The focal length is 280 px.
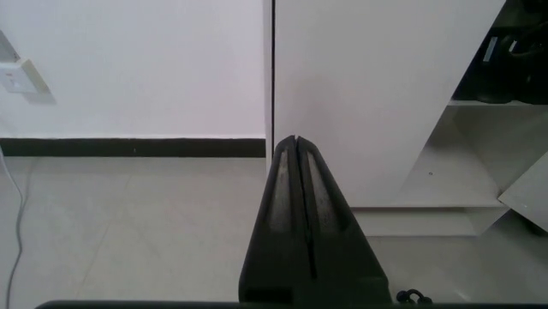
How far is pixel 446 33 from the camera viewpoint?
28.6cm

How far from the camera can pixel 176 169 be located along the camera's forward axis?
28.36 inches

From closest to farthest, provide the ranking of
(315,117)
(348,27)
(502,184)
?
(348,27), (315,117), (502,184)

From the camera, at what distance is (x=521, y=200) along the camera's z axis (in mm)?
488

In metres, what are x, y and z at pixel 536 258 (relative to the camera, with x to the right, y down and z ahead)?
(0.572, 0.219, 0.590)

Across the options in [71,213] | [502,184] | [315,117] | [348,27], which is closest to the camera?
[348,27]

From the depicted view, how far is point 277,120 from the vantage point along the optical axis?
1.193ft

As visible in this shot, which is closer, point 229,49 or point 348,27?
point 348,27

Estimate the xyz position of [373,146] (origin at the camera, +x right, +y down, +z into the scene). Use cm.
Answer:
(14.7, -1.6, 40.2)

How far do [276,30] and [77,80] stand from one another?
53.4 centimetres

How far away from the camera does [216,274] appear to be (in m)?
0.561

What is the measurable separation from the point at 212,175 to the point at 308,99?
0.434 metres

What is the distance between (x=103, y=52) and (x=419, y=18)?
0.570 meters

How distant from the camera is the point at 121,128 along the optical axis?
2.246ft

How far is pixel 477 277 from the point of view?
1.854 feet

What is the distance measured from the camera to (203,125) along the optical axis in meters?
0.684

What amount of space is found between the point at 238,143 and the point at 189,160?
0.142 metres

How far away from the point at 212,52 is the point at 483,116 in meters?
0.580

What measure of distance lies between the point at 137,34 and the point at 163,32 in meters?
0.053

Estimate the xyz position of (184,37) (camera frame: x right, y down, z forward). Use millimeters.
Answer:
(-170, -232, 534)

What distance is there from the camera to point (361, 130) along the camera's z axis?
379 mm

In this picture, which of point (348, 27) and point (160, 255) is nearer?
point (348, 27)

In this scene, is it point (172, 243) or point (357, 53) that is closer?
point (357, 53)
